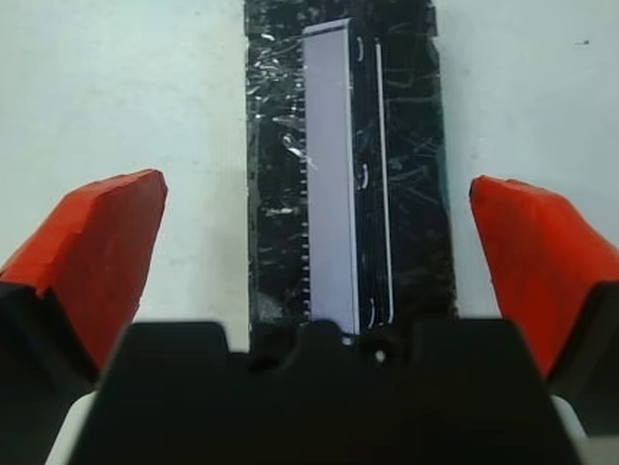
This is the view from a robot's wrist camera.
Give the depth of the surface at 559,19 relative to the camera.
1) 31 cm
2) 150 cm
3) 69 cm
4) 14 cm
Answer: 4) 14 cm
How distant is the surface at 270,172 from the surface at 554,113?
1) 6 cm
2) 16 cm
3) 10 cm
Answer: 3) 10 cm
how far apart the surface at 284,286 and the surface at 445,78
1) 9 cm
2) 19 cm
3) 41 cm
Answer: 1) 9 cm
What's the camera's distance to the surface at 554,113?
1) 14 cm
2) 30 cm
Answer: 1) 14 cm
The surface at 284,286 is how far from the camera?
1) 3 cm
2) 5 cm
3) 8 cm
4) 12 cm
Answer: 4) 12 cm
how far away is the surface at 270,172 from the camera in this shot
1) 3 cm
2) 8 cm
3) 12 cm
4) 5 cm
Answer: 3) 12 cm
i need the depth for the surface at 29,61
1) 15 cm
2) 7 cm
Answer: 1) 15 cm
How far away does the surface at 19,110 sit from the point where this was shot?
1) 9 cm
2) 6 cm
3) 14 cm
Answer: 3) 14 cm
